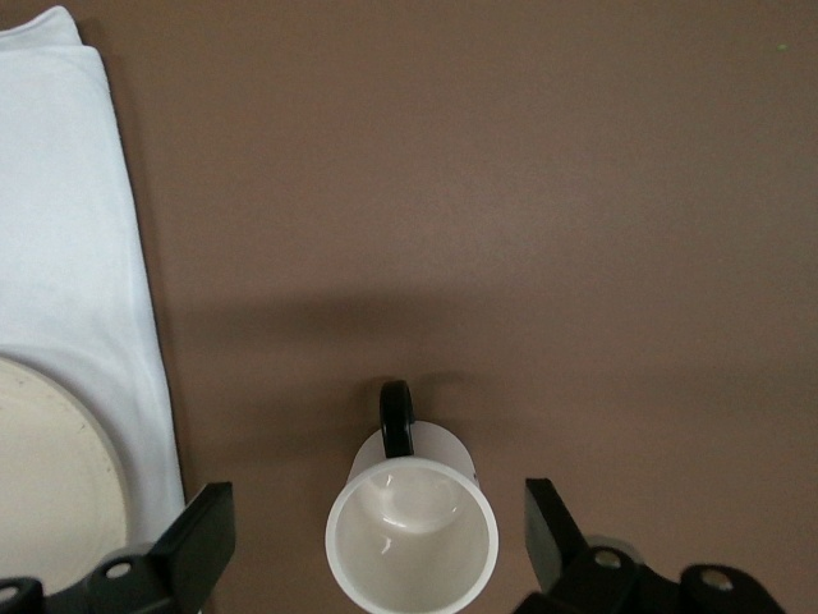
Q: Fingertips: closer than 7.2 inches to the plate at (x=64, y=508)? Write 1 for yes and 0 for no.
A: 0
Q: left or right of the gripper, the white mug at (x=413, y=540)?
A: right
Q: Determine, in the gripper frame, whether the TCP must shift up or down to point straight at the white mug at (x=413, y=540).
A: down
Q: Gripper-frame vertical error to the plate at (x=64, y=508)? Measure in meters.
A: down 0.101 meters
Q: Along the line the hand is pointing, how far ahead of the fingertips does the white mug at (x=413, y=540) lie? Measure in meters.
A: 0.171 meters
